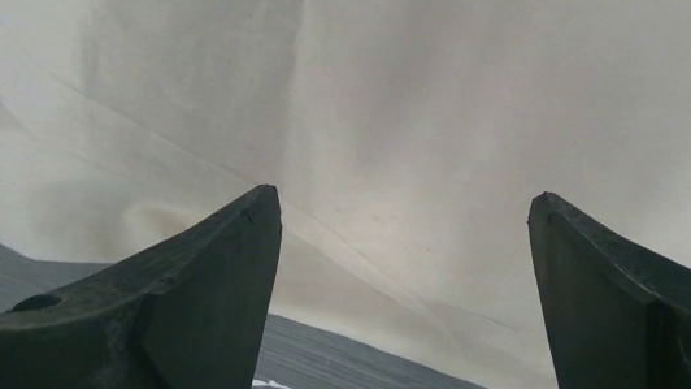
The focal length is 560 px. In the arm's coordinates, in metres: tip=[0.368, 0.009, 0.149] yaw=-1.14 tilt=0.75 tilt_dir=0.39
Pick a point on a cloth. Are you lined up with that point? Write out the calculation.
Cloth: at (422, 18)
Spot straight below the gripper: (396, 140)
Offset right in the image ≈ 0.013 m
Offset up in the image ≈ 0.059 m
Image right, in the arm's axes = (cos(yaw), sin(yaw)) = (cos(-1.14), sin(-1.14)) = (0.418, -0.909)
Image up, in the arm's axes = (-sin(yaw), cos(yaw)) = (0.909, 0.418)
Move = offset right * image right + offset up * image up = 0.013 * (0.418, -0.909) + 0.059 * (0.909, 0.418) = (0.059, 0.013) m
Target = tip + move = (0.368, 0.009) + (0.059, 0.013) = (0.427, 0.022) m
Length of the move = sqrt(0.059^2 + 0.013^2) = 0.060 m
Lined up (within 0.02 m)? 0.060 >= 0.02, so no
